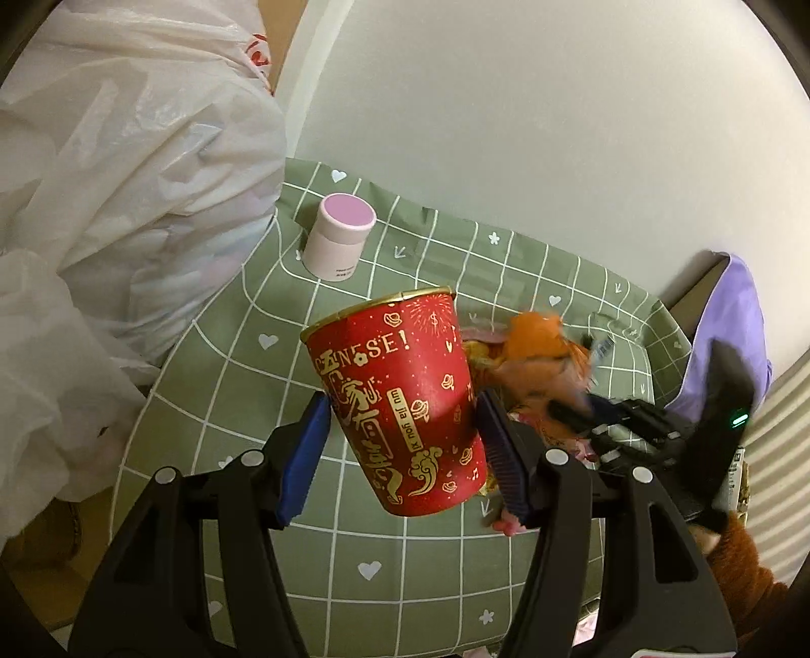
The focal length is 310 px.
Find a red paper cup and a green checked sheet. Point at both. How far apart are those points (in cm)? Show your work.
Red paper cup: pixel (389, 359), depth: about 10.4 cm
Green checked sheet: pixel (372, 581), depth: about 14.9 cm
Gap in the image plane: about 15.5 cm
Depth gap = 14.9 - 10.4 = 4.5 cm
Straight-line distance = sqrt(gap in the image plane^2 + depth gap^2) = sqrt(15.5^2 + 4.5^2) = 16.1 cm
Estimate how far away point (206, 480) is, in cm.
7.0
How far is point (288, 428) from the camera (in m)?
0.091
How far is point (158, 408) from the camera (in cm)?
13.4
